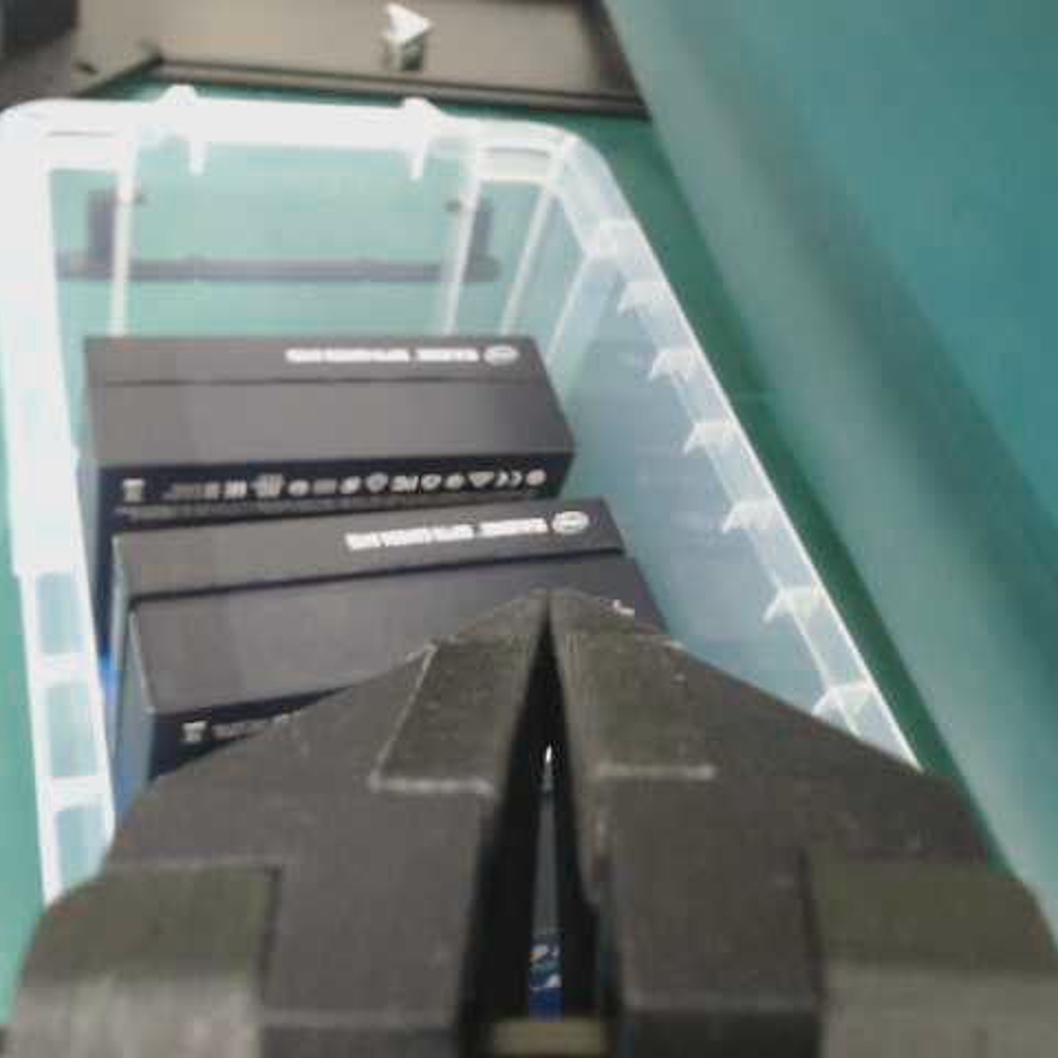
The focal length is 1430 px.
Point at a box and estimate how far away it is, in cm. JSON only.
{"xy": [219, 662], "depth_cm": 36.1}
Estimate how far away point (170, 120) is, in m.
0.432
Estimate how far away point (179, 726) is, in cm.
35.1
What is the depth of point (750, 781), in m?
0.090
